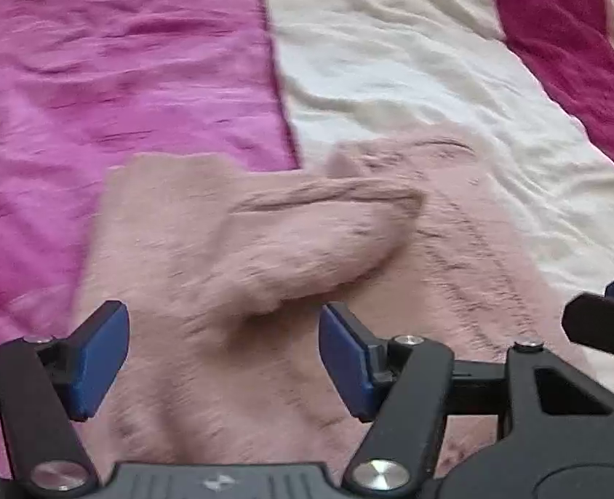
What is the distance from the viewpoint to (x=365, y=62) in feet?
1.52

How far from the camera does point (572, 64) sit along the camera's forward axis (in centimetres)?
53.1

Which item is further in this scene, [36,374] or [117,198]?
[117,198]

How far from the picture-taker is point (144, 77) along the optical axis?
39.8cm

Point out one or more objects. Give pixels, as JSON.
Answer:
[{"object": "pink garment", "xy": [295, 254]}]

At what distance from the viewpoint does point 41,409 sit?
0.07 metres

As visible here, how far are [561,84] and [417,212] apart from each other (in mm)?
381

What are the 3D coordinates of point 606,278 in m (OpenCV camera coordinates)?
(0.202, 0.025, 0.327)

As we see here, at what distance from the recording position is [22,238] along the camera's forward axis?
26.7cm

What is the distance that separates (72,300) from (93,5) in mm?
342

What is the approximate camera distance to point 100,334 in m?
0.11

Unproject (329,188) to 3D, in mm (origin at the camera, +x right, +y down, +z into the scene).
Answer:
(10, -27, 244)

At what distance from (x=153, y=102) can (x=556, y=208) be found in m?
0.31

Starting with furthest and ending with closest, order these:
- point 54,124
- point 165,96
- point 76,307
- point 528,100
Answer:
1. point 528,100
2. point 165,96
3. point 54,124
4. point 76,307

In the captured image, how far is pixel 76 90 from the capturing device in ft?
1.20

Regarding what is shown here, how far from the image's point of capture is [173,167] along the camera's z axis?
0.944 ft

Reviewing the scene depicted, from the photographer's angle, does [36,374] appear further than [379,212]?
No

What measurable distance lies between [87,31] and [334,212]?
33.7 cm
